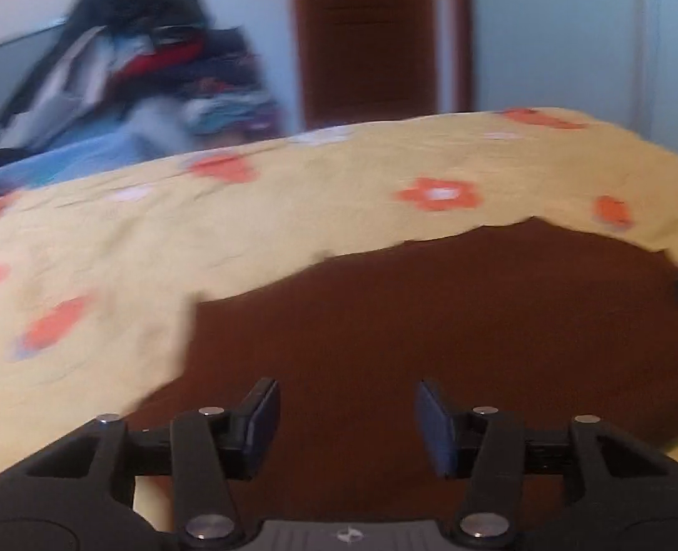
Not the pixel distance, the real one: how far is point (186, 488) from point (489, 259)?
36 centimeters
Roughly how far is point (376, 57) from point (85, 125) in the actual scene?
166 centimeters
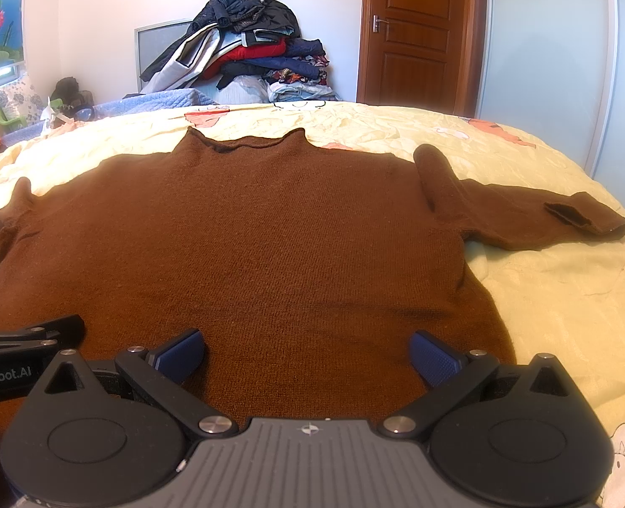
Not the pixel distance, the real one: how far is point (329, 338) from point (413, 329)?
4 centimeters
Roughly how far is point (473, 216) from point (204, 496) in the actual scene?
23 centimeters
